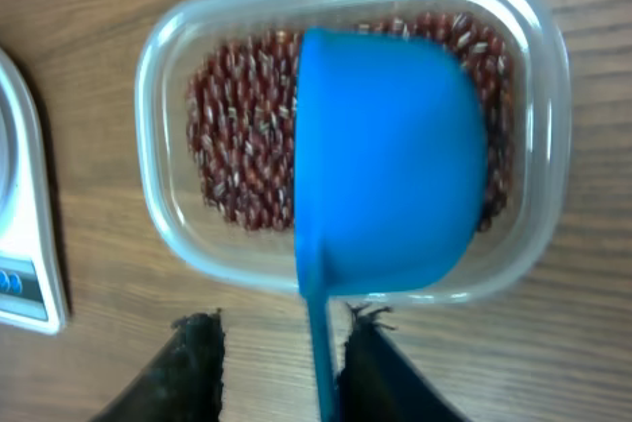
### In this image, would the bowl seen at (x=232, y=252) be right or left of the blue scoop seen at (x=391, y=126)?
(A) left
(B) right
A

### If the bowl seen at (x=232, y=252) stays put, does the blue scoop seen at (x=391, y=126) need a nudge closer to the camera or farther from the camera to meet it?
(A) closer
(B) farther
B

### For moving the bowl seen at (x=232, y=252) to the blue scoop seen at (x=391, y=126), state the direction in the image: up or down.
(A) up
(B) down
A

